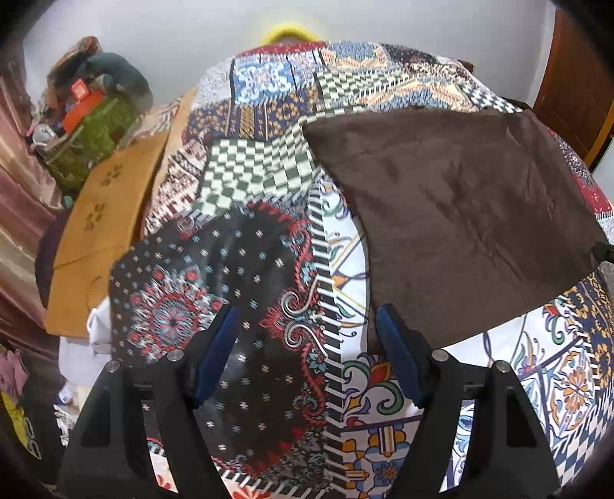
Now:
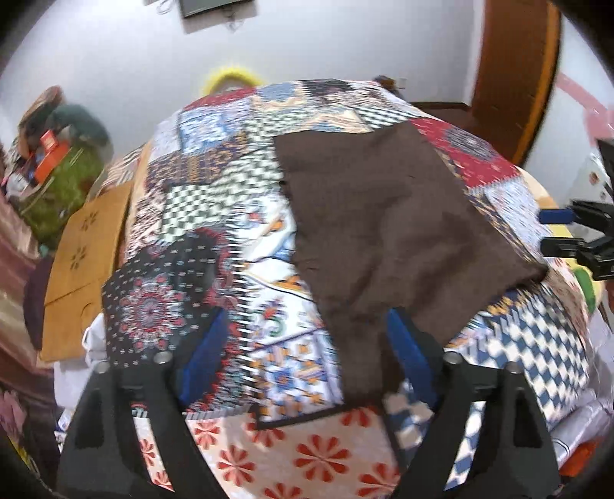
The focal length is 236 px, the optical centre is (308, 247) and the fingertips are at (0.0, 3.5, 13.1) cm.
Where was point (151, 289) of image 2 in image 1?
[176, 288]
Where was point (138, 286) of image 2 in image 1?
[157, 280]
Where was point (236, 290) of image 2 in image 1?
[318, 319]
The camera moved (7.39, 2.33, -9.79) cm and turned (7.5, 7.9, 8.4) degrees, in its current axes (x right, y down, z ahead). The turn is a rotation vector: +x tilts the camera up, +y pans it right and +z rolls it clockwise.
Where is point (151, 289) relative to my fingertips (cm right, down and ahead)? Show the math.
Same point in image 1: (176, 288)
Lens distortion: noticeable, but triangulation still works here
Corrected for the turn = (176, 288) rotated by (-7.5, -7.9, -8.4) degrees = (134, 351)
Parallax in y = 351 − 289 = 62 px
Pixels from centre = 351 − 247 = 104 px
Depth = (focal length × move down − pixels from centre × move ahead) ÷ parallax = (236 × 2.33 − 104 × (-9.79)) ÷ 62 = (549.88 − (-1018.16)) ÷ 62 = 1568.04 ÷ 62 = 25.3 cm
Right of the camera ≈ -20.3 cm
Down from the camera ≈ 5.5 cm
From the fingertips = (right, down, depth) − fingertips = (-20.3, 5.5, 25.3) − (0.0, 3.5, 13.1) = (-20.3, 2.0, 12.2) cm
Would the fingertips close on that exact spot? no
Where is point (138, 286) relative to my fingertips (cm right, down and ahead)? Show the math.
Same point in image 1: (157, 280)
Lens distortion: noticeable, but triangulation still works here
Corrected for the turn = (157, 280) rotated by (-7.5, -7.9, -8.4) degrees = (110, 346)
Parallax in y = 346 − 286 = 60 px
Pixels from centre = 346 − 247 = 99 px
Depth = (focal length × move down − pixels from centre × move ahead) ÷ parallax = (236 × 2.33 − 99 × (-9.79)) ÷ 60 = (549.88 − (-969.21)) ÷ 60 = 1519.09 ÷ 60 = 25.3 cm
Right of the camera ≈ -22.7 cm
Down from the camera ≈ 5.2 cm
From the fingertips = (right, down, depth) − fingertips = (-22.7, 5.2, 25.3) − (0.0, 3.5, 13.1) = (-22.7, 1.7, 12.2) cm
Would the fingertips close on that exact spot? no
